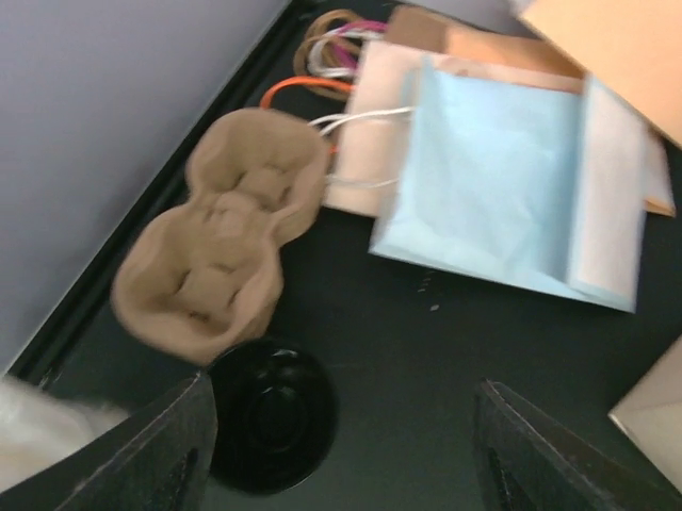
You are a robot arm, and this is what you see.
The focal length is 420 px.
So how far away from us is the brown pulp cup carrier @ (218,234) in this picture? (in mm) Roughly 319 mm
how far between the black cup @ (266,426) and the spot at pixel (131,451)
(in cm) Roughly 29.0 cm
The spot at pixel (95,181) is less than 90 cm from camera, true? Yes
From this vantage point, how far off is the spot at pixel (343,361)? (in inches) Roughly 14.6 in
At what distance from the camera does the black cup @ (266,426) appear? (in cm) Roughly 32.9 cm
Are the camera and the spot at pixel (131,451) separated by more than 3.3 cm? Yes
